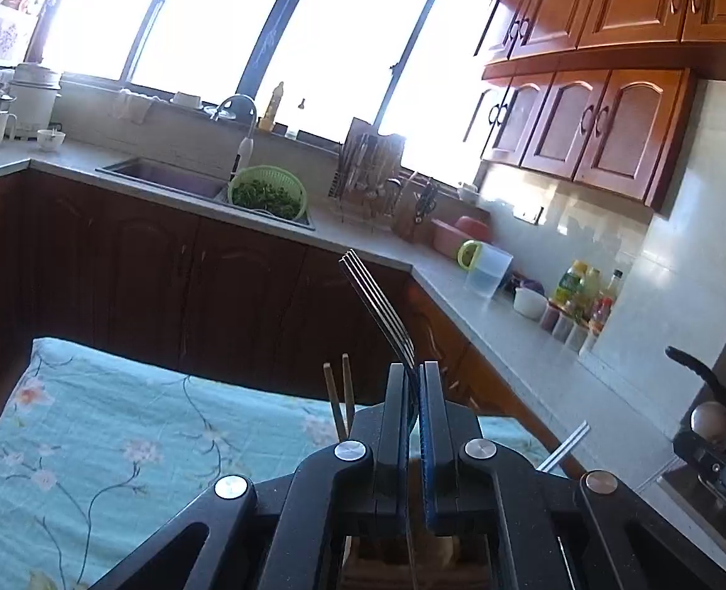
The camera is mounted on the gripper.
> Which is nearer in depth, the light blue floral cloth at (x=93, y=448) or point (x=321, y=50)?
light blue floral cloth at (x=93, y=448)
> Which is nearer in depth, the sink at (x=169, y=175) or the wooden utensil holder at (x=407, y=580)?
wooden utensil holder
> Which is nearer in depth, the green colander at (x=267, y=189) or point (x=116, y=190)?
point (x=116, y=190)
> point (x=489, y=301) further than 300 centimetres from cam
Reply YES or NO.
NO
